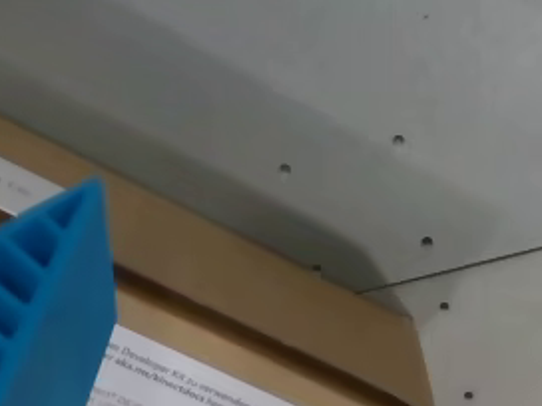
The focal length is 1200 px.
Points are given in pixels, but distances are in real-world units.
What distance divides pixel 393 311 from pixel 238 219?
60 millimetres

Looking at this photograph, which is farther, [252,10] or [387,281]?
[387,281]

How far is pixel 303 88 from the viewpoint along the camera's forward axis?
1.187 feet

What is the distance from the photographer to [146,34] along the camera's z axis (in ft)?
1.169

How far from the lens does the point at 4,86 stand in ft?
1.198

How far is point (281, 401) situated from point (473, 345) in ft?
0.298

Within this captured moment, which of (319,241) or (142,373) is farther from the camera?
(319,241)

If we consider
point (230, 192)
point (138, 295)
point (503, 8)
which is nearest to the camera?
point (138, 295)

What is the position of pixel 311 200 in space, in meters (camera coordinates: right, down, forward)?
(0.013, -0.001, 0.378)

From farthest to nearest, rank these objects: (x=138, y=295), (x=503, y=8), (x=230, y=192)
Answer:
(x=230, y=192) → (x=503, y=8) → (x=138, y=295)

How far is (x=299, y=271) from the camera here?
0.383 m

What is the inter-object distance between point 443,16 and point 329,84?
0.129 ft

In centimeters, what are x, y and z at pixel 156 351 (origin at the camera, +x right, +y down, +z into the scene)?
(-3.1, 4.1, 33.2)

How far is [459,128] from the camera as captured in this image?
0.366 metres

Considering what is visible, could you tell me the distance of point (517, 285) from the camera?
0.389 metres

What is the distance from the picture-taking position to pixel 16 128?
1.201 feet

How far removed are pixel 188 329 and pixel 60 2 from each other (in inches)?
4.05

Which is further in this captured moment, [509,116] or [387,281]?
[387,281]

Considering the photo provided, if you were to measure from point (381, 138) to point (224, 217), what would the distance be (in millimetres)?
57

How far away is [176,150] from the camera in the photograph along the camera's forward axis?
1.223ft

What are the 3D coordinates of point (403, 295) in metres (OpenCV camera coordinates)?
(0.043, 0.030, 0.393)

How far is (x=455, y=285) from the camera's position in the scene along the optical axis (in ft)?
1.280

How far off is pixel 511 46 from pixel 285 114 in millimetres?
71
